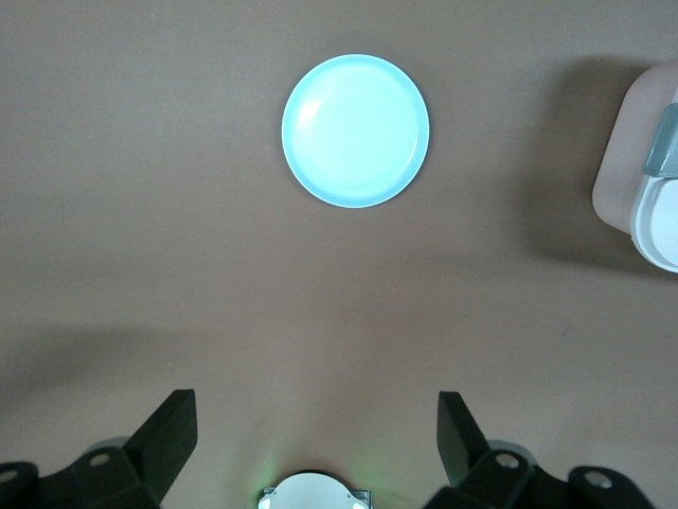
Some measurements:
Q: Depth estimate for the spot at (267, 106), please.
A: 531 mm
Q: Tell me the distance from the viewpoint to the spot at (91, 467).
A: 103 mm
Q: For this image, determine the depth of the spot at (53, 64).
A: 533 mm
